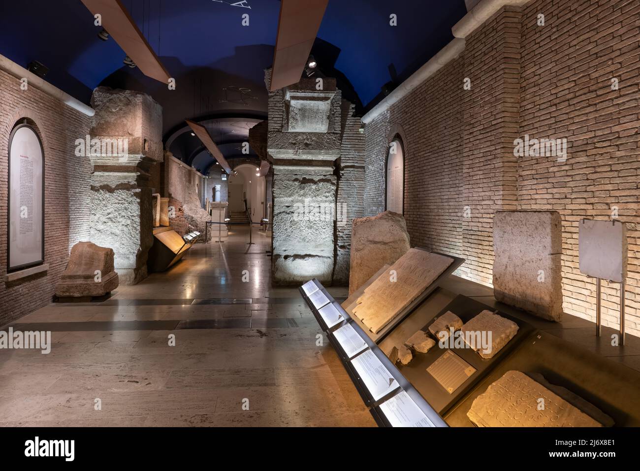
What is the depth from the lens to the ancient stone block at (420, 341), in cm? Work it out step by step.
Edge pixels: (428, 334), (413, 350)
Real span across the line of sight ≈ 17.4 cm
Span in the image = √((428 - 413)² + (350 - 334)²) = 22 px
Focal length ≈ 380 px
Distance from the camera = focal length · real span / span in the image = 380 · 17.4 / 22 = 300.5 cm
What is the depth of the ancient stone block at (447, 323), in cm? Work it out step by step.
Edge pixels: (432, 335), (458, 316)
Real span across the line of sight ≈ 25.6 cm
Span in the image = √((458 - 432)² + (335 - 316)²) = 32 px
Distance from the camera = focal length · real span / span in the image = 380 · 25.6 / 32 = 304.0 cm
